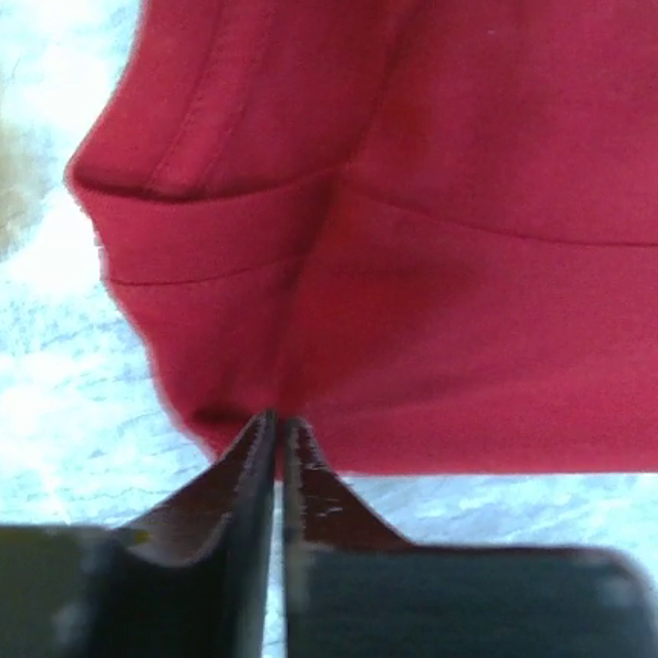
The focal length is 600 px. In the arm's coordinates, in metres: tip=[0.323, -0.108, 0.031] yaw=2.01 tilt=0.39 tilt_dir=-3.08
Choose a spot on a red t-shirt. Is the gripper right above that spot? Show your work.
Red t-shirt: pixel (475, 230)
Where the gripper would land: (271, 381)
Error right in the image ≈ 0.053 m
Error up in the image ≈ 0.042 m
Image right, in the arm's axes = (cos(yaw), sin(yaw)) = (cos(2.01), sin(2.01)) = (-0.425, 0.905)
Image up, in the arm's axes = (-sin(yaw), cos(yaw)) = (-0.905, -0.425)
Move = error right × image right + error up × image up = 0.053 × (-0.425, 0.905) + 0.042 × (-0.905, -0.425) = (-0.061, 0.030) m
Target = tip + move = (0.323, -0.108) + (-0.061, 0.030) = (0.262, -0.078) m
Length of the move = √((-0.061)² + 0.030²) = 0.068 m
Lined up (within 0.02 m)? 0.068 ≥ 0.02, so no
